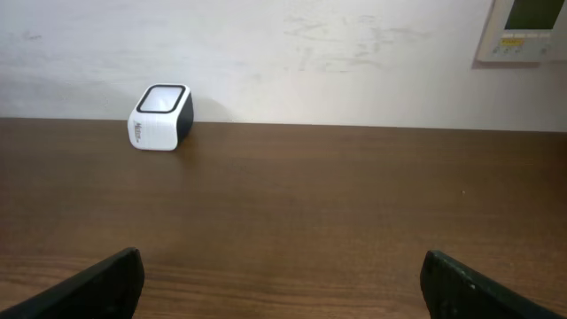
the spot at column 194, row 99 depth value (mm) = 619
shallower of the spot at column 381, row 128 and the spot at column 246, row 260 = spot at column 246, row 260
more distant of the spot at column 531, row 233 / the spot at column 58, row 187 = spot at column 58, row 187
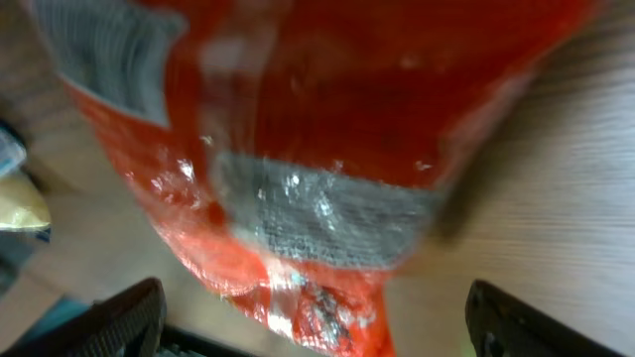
the spot at column 612, row 314 depth value (mm) = 103
shallower of the spot at column 19, row 217 and the spot at column 618, row 199 = spot at column 618, row 199
more distant of the spot at column 117, row 213 / the spot at column 596, row 98 = spot at column 117, row 213
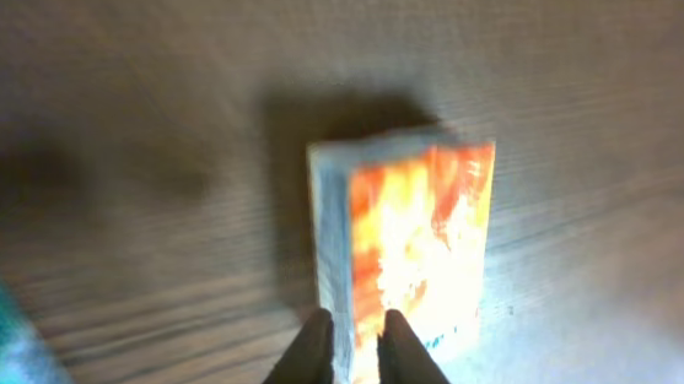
the spot at column 129, row 361 depth value (mm) = 118
shallower of the spot at column 478, row 126 and the spot at column 312, row 50 = spot at column 312, row 50
more distant of the spot at column 265, row 292 / the spot at column 263, row 66 = spot at column 265, row 292
